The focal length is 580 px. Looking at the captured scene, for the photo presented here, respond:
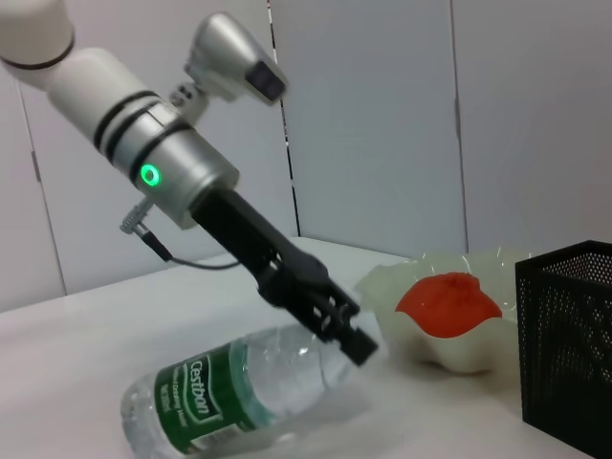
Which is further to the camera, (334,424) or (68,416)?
(68,416)

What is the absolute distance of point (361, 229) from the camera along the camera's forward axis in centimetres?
89.2

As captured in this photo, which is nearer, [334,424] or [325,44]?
[334,424]

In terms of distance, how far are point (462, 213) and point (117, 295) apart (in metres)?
0.48

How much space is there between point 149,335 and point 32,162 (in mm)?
341

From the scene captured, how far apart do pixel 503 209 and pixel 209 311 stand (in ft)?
1.19

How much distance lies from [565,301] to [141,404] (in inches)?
10.76

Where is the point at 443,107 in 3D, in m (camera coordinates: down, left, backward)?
(-0.148, -0.157, -0.697)

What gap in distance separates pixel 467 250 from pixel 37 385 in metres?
0.50

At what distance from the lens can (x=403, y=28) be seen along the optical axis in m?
0.72

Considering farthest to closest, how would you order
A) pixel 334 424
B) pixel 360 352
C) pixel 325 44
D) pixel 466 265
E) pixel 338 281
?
pixel 325 44 > pixel 338 281 > pixel 466 265 > pixel 334 424 > pixel 360 352

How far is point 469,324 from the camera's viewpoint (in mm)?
451

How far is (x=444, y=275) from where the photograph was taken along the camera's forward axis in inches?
19.49

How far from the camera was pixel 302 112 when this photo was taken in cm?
94.8

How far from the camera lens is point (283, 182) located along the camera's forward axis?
1.02 metres

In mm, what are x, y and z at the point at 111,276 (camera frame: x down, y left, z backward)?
(70, 307, -890)

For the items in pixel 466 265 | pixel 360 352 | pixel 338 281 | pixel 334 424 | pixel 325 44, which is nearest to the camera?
pixel 360 352

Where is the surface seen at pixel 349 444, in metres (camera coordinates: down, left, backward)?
(0.141, -0.024, -0.384)

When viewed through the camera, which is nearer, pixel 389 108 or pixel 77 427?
pixel 77 427

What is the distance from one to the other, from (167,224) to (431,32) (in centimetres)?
49.6

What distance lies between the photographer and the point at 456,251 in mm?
737

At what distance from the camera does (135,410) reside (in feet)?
1.26

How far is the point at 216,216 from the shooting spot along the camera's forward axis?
14.18 inches
